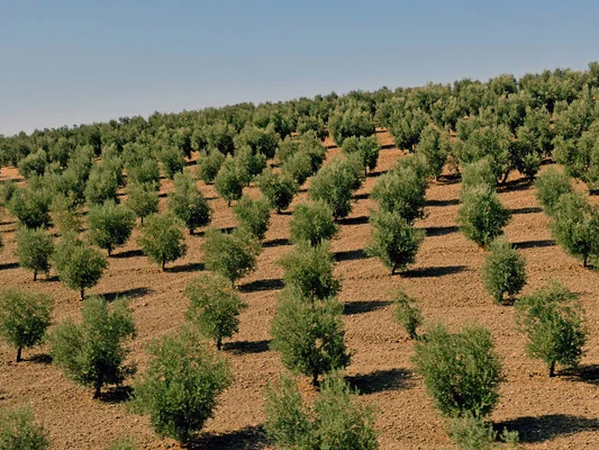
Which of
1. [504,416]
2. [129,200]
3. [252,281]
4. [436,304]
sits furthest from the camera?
[129,200]

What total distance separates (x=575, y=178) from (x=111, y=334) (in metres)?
53.2

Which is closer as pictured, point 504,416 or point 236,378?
point 504,416

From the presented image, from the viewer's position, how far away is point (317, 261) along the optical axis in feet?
145

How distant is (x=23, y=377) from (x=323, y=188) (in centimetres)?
3788

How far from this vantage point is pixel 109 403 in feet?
109

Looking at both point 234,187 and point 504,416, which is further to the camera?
point 234,187

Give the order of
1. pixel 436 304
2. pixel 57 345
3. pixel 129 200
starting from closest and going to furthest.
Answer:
1. pixel 57 345
2. pixel 436 304
3. pixel 129 200

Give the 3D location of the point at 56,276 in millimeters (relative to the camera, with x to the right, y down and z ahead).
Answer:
(-23472, 4945, 58711)

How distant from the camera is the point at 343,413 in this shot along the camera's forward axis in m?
23.1

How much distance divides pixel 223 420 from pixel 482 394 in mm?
12572

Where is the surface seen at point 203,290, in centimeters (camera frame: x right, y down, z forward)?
(-604, 416, 3851)

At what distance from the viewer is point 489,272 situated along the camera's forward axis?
135 feet

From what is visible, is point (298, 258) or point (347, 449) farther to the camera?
point (298, 258)

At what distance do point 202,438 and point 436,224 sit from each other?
1606 inches

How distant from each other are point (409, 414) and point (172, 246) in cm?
3230

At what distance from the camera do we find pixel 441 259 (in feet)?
174

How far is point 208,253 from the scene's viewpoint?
1990 inches

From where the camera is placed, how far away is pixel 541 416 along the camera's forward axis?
28.0m

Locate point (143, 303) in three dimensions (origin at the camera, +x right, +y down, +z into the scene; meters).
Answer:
(-12.59, 6.29, 49.02)

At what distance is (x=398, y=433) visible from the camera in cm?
2747

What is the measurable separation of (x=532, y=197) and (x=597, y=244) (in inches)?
950

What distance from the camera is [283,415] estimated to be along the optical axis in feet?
80.6
